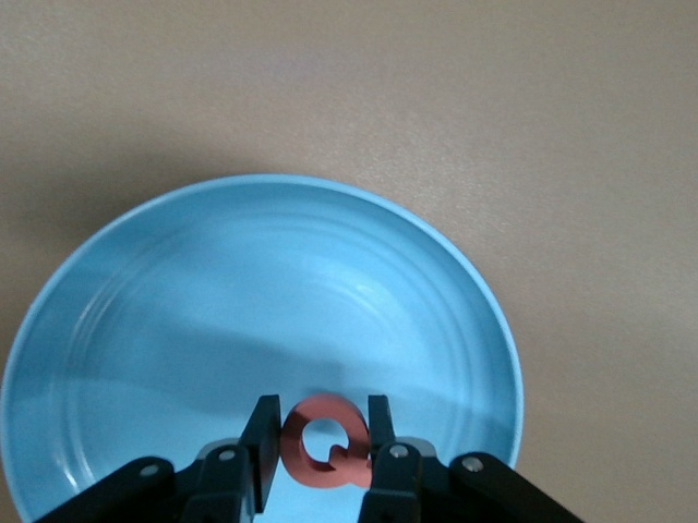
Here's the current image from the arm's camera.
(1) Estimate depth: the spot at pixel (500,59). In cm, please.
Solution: 17.1 centimeters
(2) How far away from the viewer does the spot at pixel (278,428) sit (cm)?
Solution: 15.2 centimeters
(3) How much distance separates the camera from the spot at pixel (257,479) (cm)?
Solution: 12.3 centimeters
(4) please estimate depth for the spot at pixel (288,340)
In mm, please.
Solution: 173 millimeters
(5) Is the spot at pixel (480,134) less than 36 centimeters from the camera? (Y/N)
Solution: Y
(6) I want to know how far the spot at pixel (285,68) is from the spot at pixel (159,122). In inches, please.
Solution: 2.1 inches
